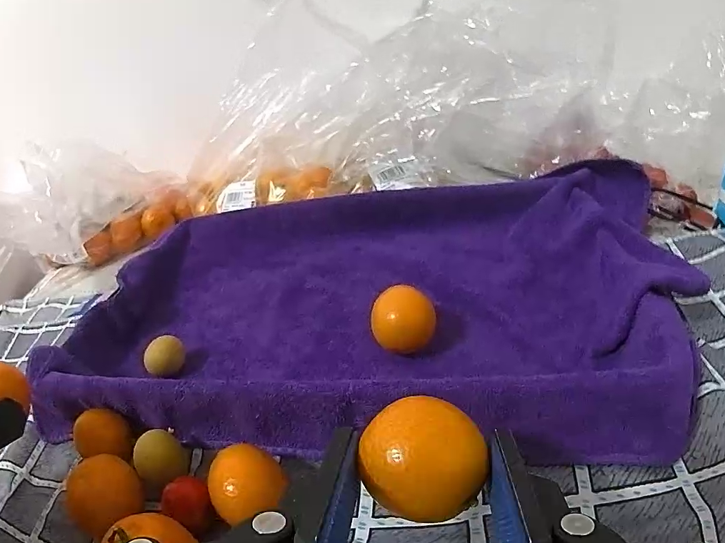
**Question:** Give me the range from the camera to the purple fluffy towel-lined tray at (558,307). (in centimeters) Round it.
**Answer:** approx. 23 centimeters

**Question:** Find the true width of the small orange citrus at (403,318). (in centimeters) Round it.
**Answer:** approx. 3 centimeters

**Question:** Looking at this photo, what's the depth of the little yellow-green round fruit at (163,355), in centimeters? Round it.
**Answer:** approx. 21 centimeters

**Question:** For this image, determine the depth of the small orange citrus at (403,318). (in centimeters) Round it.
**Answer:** approx. 21 centimeters

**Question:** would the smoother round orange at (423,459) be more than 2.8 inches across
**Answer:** no

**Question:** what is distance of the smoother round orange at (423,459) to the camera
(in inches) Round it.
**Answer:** approx. 4 inches

